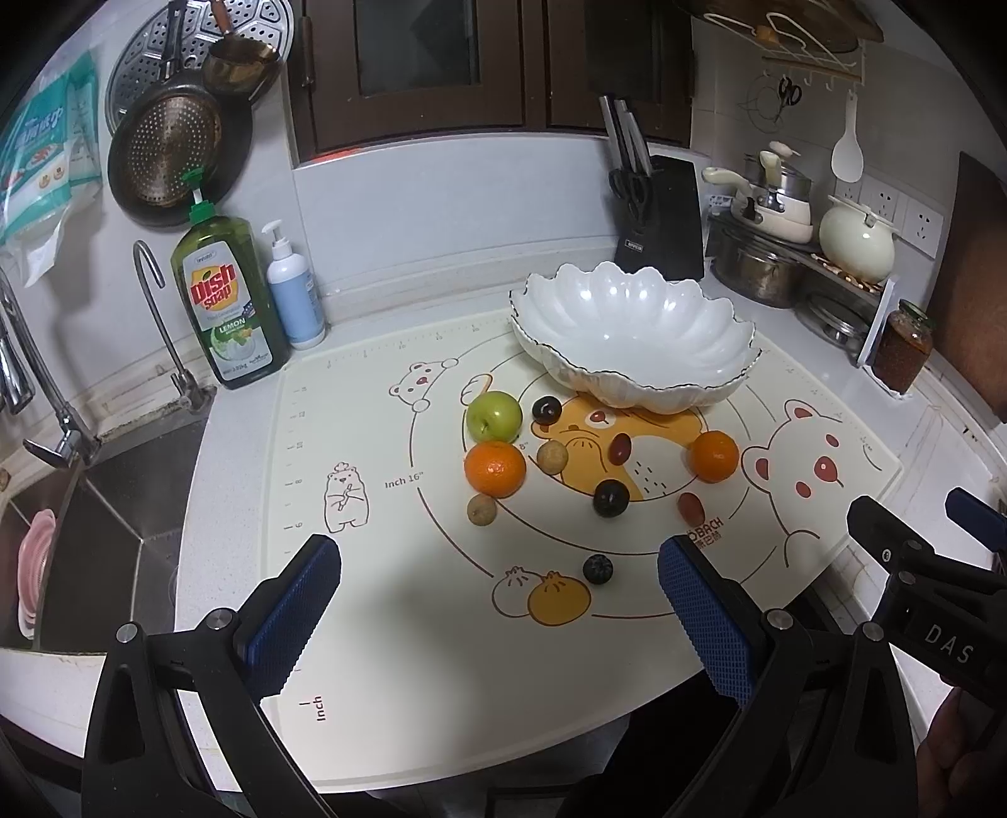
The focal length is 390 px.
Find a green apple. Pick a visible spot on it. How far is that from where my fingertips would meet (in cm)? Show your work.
Where the fingertips would meet: pixel (498, 528), depth ~ 13.1 cm
Green apple: pixel (495, 416), depth ~ 32.0 cm
Ahead = object depth - fingertip depth = 32.0 - 13.1 = 18.9 cm
Right of the fingertips ~ -0.3 cm
Down from the fingertips ~ -4.4 cm
Total distance = sqrt(ahead**2 + right**2 + down**2) = sqrt(18.9**2 + (-0.3)**2 + (-4.4)**2) = 19.4 cm
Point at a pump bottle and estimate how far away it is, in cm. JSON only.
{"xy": [293, 296], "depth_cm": 43.7}
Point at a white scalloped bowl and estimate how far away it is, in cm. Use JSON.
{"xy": [636, 334], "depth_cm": 47.3}
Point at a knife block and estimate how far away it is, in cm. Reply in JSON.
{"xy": [661, 214], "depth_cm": 50.3}
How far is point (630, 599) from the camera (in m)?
0.237
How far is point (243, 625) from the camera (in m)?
0.062
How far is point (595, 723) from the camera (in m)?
0.177
